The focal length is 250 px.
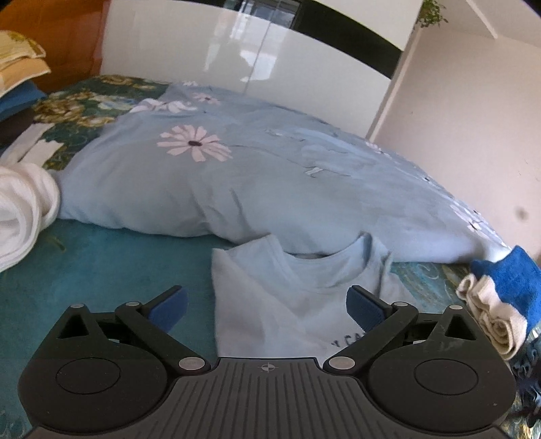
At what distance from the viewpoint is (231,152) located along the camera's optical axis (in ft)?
1.359

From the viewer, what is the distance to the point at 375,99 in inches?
65.82

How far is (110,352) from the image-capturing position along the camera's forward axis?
0.194 feet

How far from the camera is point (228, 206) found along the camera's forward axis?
0.990ft

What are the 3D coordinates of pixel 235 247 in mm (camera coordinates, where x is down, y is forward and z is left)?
(20, 301, 39)

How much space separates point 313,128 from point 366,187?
518 millimetres

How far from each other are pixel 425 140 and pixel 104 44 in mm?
3184

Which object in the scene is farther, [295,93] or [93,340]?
[295,93]

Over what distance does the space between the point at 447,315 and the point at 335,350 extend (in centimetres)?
18.1

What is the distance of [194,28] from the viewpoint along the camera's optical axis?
3.739ft

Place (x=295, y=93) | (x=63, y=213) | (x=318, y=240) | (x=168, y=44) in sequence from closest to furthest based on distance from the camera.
(x=63, y=213) < (x=318, y=240) < (x=168, y=44) < (x=295, y=93)

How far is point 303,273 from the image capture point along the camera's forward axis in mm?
317

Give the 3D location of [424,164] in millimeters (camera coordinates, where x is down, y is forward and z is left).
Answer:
(-763, 2421, -1786)

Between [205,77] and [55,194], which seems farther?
[205,77]

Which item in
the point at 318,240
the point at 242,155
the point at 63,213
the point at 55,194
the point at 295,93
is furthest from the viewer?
the point at 295,93

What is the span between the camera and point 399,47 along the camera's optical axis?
1.392 metres

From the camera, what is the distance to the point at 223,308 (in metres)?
0.224

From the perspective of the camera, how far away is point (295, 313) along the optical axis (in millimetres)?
258

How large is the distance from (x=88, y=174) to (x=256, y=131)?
430 mm

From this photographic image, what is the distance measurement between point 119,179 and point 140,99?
2.367ft

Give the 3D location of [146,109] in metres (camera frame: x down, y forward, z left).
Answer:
(-0.266, 0.461, 0.265)

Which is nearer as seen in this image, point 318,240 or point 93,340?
point 93,340

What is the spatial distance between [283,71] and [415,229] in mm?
1493
